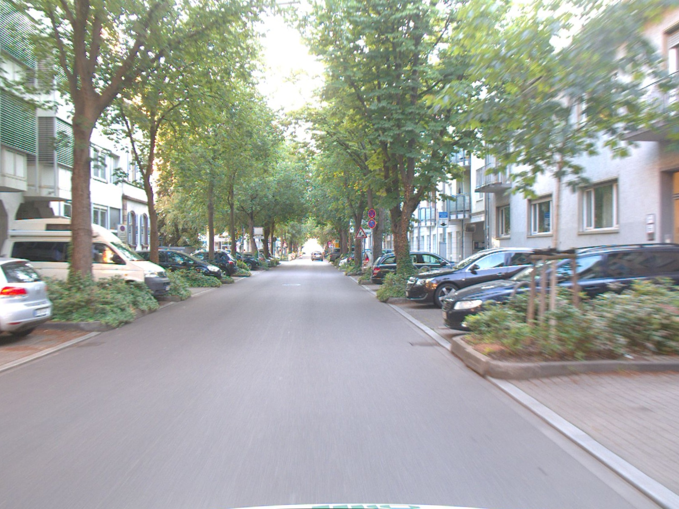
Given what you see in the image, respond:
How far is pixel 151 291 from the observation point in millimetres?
18742

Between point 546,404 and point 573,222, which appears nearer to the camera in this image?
point 546,404

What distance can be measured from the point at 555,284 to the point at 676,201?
9.83m

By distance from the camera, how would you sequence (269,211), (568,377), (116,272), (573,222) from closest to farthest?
(568,377), (116,272), (573,222), (269,211)

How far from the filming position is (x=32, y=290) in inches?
475

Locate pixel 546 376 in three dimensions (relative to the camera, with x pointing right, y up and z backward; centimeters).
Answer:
(247, -138, -821)

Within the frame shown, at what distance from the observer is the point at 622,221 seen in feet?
65.5

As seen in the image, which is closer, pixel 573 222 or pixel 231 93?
pixel 231 93

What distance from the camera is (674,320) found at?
879cm

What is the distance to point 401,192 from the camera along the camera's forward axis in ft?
75.0

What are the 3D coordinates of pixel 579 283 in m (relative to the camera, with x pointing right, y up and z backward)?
(4.02, -0.46, -11.56)

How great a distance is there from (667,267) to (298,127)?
22417 millimetres

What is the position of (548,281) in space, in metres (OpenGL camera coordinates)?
(3.51, -0.43, -11.60)

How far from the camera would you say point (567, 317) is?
886 cm

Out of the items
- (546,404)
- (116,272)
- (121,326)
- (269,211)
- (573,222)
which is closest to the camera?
(546,404)

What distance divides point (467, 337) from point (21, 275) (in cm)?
777

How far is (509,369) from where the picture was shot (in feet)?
27.5

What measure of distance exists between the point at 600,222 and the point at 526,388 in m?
15.7

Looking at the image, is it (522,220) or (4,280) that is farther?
(522,220)

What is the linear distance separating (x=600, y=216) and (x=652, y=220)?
6416 millimetres

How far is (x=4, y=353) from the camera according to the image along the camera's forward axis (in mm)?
10967

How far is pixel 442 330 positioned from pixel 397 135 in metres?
8.46

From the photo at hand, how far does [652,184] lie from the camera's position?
18197 millimetres
